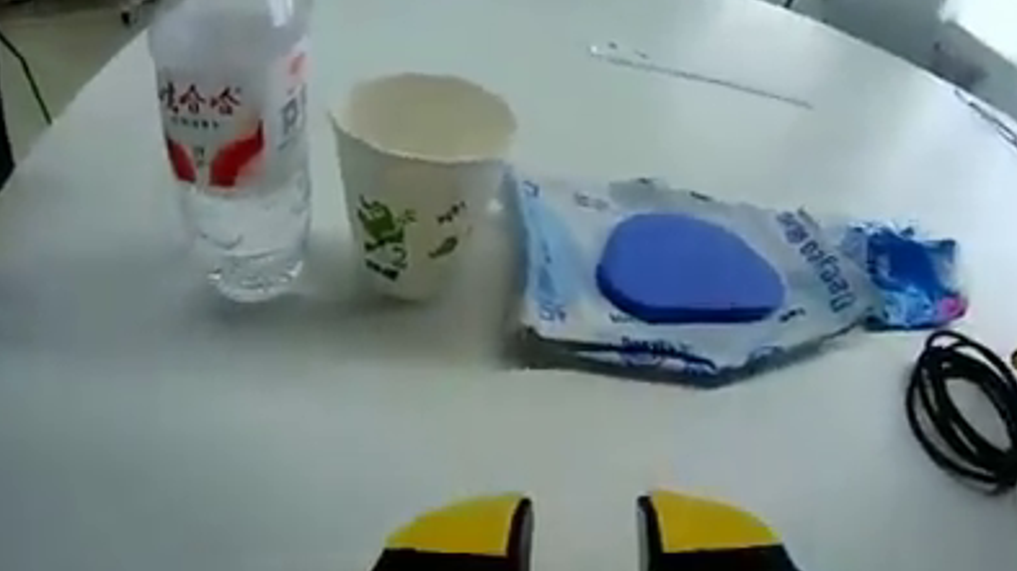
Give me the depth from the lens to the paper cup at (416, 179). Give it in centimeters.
That's 18.3 cm.

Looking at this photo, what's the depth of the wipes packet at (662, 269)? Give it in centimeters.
That's 27.8 cm.

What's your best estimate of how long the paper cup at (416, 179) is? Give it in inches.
Approximately 3.6 in.

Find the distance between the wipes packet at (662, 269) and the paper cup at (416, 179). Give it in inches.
Just about 5.5 in.

